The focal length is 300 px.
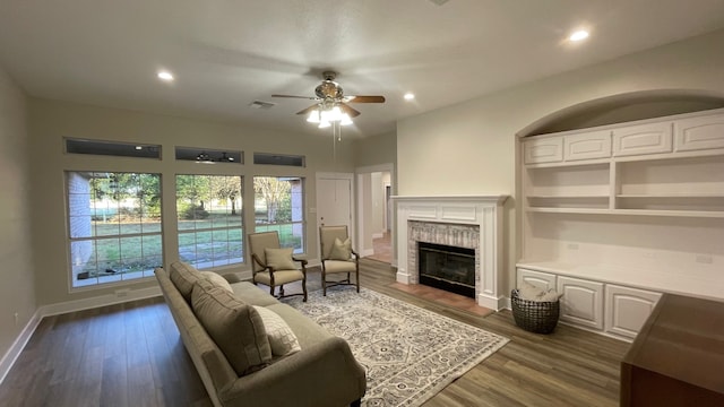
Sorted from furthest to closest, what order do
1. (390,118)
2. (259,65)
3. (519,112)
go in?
1. (390,118)
2. (519,112)
3. (259,65)

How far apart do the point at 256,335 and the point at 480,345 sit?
2.32m

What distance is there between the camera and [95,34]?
248 centimetres

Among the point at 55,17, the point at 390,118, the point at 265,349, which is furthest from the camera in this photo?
the point at 390,118

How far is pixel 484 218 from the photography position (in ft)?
13.3

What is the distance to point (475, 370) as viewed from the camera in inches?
103

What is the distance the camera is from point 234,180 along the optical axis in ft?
18.8

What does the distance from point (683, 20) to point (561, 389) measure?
3.10 meters

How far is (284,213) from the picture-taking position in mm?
6379

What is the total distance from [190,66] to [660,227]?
5.21 m

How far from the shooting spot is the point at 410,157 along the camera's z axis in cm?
521

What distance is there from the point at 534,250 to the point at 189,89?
16.2ft

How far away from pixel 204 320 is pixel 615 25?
383 centimetres

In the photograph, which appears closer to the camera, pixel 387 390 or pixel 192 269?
pixel 387 390

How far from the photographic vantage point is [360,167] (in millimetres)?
7172

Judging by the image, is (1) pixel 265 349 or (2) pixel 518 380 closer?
(1) pixel 265 349

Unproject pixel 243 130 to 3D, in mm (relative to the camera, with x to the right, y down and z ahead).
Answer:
(-2224, -1373, 5676)

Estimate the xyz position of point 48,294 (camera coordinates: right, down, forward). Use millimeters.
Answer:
(-4239, 1230, 4074)

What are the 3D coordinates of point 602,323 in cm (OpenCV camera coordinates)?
(255, 128, 320)

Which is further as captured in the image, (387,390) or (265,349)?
(387,390)

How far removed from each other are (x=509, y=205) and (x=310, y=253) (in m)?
4.19

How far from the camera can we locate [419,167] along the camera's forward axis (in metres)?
5.08

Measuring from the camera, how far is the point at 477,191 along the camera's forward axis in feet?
14.0
